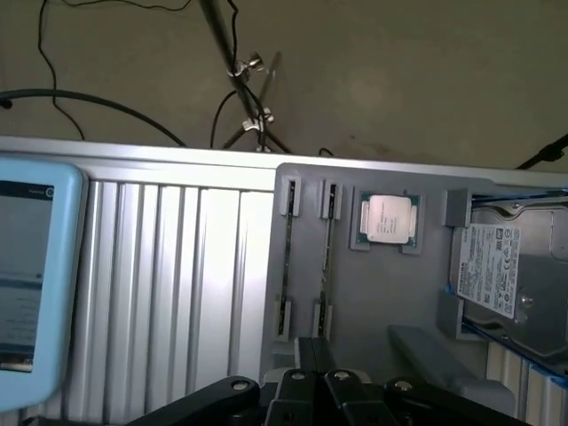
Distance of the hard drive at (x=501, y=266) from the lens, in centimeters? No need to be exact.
Approx. 24 cm
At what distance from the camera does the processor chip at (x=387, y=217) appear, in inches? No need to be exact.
Approx. 12 in
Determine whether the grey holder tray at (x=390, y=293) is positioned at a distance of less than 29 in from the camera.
Yes
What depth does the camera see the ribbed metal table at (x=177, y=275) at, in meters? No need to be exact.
Approx. 0.34 m
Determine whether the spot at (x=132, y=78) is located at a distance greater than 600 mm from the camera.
Yes
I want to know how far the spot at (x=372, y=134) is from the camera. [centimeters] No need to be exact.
Approx. 119 cm
